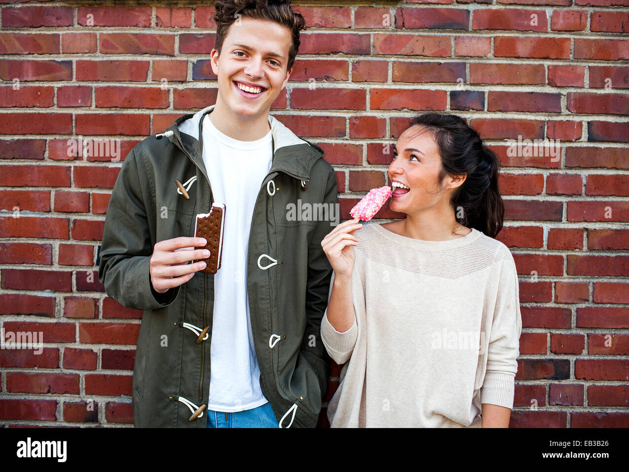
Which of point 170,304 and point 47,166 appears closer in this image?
point 170,304

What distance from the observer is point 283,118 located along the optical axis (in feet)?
8.74

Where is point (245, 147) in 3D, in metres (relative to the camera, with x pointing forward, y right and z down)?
(2.33, -0.35, -0.45)

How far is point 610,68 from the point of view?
2.68 m

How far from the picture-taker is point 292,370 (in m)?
2.27

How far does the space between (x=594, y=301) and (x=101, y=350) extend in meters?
2.95

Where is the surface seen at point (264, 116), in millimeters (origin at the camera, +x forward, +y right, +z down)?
(2345, -256, -613)

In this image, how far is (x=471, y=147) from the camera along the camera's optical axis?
2.39 m

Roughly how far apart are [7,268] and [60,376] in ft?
2.33

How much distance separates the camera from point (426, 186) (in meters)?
2.32

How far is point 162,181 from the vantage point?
222 centimetres

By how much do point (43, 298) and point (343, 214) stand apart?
6.03 feet

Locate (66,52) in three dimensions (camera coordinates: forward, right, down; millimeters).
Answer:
(2637, -1437, -1064)

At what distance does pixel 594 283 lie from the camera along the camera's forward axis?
2.72 m

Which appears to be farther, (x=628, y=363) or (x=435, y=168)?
(x=628, y=363)

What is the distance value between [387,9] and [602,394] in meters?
2.61

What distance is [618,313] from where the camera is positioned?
2726mm

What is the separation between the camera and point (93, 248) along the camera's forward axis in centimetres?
268

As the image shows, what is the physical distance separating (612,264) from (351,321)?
1680 millimetres

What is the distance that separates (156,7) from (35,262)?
164 cm
